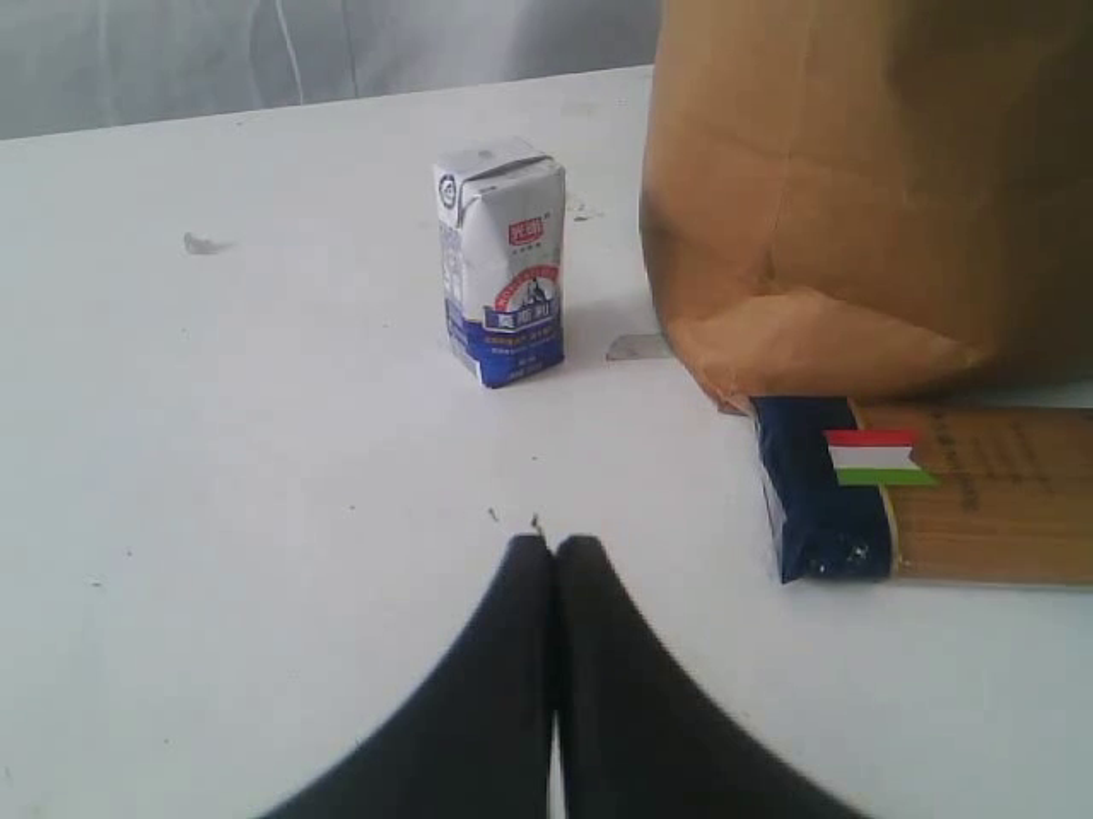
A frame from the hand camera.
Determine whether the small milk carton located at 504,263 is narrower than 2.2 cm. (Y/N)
N

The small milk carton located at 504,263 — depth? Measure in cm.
35.3

